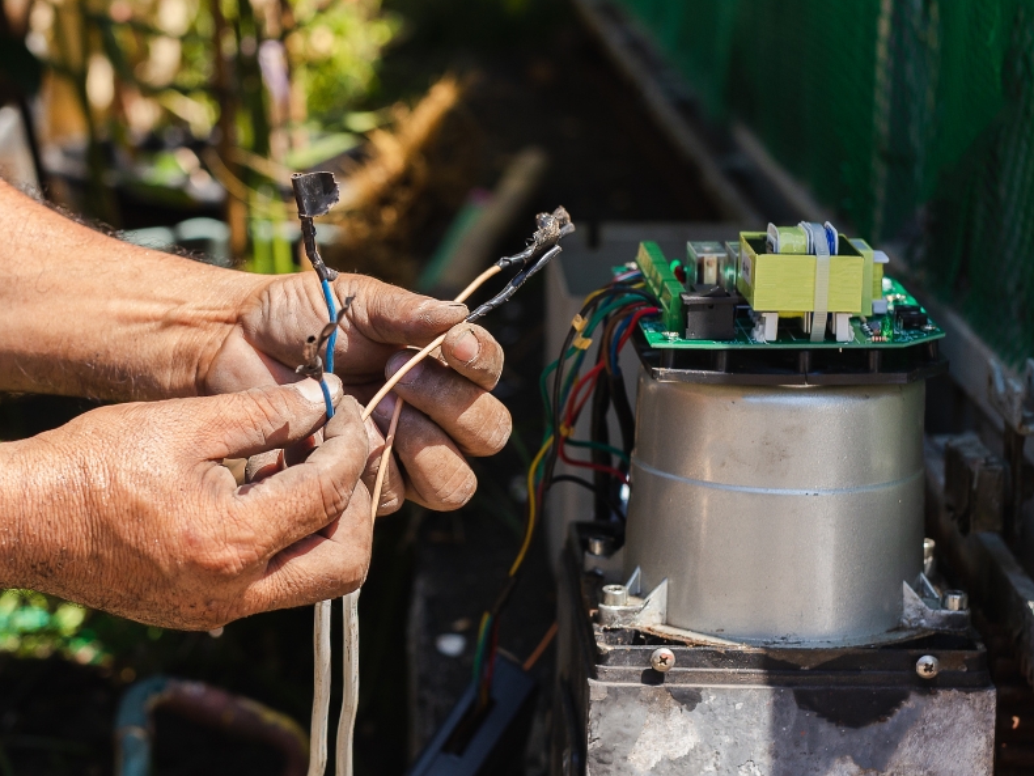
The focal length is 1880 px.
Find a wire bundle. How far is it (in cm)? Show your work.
Position in the image: (559, 431)
Opposite edges: (481, 705), (634, 270)
Size in pixels = sqrt((634 - 481)**2 + (705 - 270)**2) = 461 px
Real size ~ 19.1 cm
Distance = focal length * real size / size in pixels = 1880 * 19.1 / 461 = 77.9 cm
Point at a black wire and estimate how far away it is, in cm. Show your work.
Position in the image: (601, 439)
Opposite edges: (601, 520), (604, 335)
Size in pixels = sqrt((604 - 601)**2 + (520 - 335)**2) = 185 px
Real size ~ 7.7 cm
Distance = focal length * real size / size in pixels = 1880 * 7.7 / 185 = 78.2 cm
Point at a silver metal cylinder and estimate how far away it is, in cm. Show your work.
Position in the image: (778, 507)
Opposite edges: (631, 493), (922, 520)
Size in pixels = sqrt((922 - 631)**2 + (520 - 493)**2) = 292 px
Real size ~ 10.7 cm
Distance = focal length * real size / size in pixels = 1880 * 10.7 / 292 = 68.9 cm
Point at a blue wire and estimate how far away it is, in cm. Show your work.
Position in the image: (333, 333)
Opposite edges: (327, 282), (331, 416)
Size in pixels = sqrt((331 - 327)**2 + (416 - 282)**2) = 134 px
Real size ~ 5.0 cm
Distance = focal length * real size / size in pixels = 1880 * 5.0 / 134 = 70.1 cm
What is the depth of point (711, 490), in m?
0.687
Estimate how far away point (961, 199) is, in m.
0.915
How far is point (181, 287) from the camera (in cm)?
81.7
